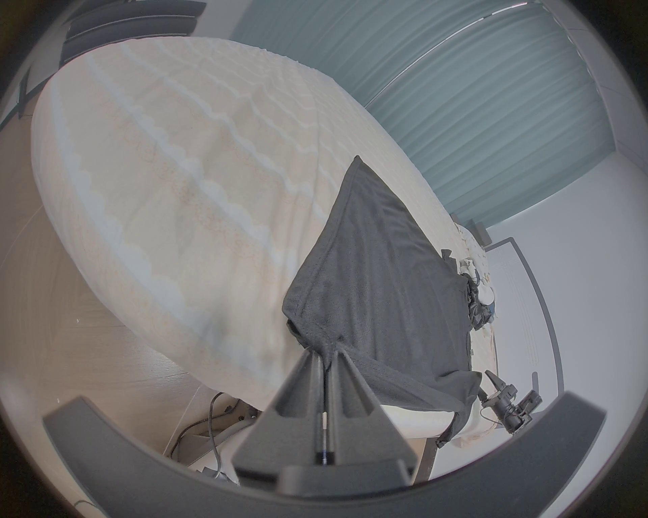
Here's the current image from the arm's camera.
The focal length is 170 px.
Which one is farther, camera-wise: point x=451, y=198 or point x=187, y=178? Reply in plain English.
=> That's point x=451, y=198.
What's the depth of point x=467, y=165 in this frame? Reply in plain English.
=> Looks like 1176mm.
i need the depth for point x=459, y=264
Reply in plain English.
=> I'd estimate 701mm.
How far off is point x=264, y=398 from whoever took this picture? Reply in plain English.
=> It's about 101mm away.
